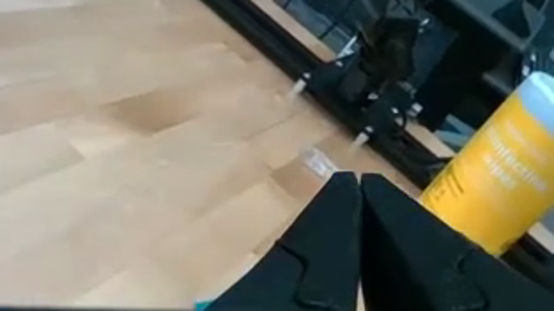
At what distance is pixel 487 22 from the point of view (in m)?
1.056

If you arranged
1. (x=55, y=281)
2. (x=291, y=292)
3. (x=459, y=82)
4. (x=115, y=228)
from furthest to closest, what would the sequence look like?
(x=459, y=82) > (x=115, y=228) > (x=55, y=281) > (x=291, y=292)

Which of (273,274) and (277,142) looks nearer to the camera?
(273,274)

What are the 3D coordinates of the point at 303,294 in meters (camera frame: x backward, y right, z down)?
(-0.063, 0.003, 0.015)

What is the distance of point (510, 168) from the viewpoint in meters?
0.560

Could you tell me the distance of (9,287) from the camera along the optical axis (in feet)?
1.186

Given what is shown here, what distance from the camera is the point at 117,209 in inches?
17.68

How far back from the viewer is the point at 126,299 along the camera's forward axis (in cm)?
39.8

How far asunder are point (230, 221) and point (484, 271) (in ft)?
1.453

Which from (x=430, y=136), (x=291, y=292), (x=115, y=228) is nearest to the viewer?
(x=291, y=292)

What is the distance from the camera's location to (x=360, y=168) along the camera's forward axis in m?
0.688

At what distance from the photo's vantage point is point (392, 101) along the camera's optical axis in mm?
767

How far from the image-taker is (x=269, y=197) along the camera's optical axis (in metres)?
0.557

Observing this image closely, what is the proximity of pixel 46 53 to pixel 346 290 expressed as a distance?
534mm

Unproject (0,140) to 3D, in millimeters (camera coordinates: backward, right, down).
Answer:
(-437, -206, -12)

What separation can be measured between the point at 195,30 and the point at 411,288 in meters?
0.689

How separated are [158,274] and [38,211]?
95 mm

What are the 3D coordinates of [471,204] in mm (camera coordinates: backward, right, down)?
(-592, 202, 50)

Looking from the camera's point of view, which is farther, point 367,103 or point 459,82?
point 459,82

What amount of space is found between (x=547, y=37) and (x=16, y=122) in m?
2.450

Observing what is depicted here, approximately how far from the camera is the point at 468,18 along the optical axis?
3.499 feet

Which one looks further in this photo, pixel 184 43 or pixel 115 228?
pixel 184 43

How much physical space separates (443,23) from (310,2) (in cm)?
256.0
